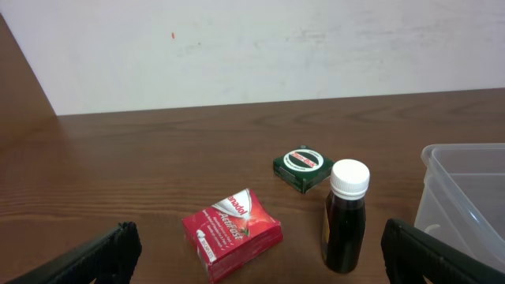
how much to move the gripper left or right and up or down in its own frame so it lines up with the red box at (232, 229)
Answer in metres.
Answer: The alignment correction needed for the red box at (232, 229) in the tool frame is 0.022 metres left and 0.124 metres down.
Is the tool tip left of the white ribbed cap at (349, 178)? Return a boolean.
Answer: true
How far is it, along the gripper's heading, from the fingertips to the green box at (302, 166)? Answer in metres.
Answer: The axial distance from the jaws to the green box at (302, 166) is 0.235 metres.
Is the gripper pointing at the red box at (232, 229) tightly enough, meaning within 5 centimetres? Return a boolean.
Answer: false
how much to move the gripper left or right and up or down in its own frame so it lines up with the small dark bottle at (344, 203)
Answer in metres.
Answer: In the end effector's frame, pointing the fingers straight at the small dark bottle at (344, 203) calls for a shift of 0.075 metres right and 0.066 metres down.
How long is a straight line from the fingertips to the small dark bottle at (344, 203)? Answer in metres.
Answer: From the end effector fingertips to the small dark bottle at (344, 203) it is 0.138 metres.
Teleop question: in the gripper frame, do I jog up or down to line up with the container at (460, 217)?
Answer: For pointing at the container at (460, 217), the required vertical shift in the gripper's own frame is down.
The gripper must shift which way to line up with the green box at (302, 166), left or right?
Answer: Compared with the jaws, the green box at (302, 166) is off to the right.
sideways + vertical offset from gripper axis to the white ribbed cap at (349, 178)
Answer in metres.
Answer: To center the white ribbed cap at (349, 178) on the tool axis, the gripper moves 0.076 metres right and 0.042 metres down.
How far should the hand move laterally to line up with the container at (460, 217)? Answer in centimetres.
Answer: The side-to-side move that centers the gripper on the container at (460, 217) is 17.2 centimetres right.
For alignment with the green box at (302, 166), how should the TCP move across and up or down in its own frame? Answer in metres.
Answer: The sideways and vertical offset from the gripper's axis to the green box at (302, 166) is 0.067 metres right and 0.115 metres down.
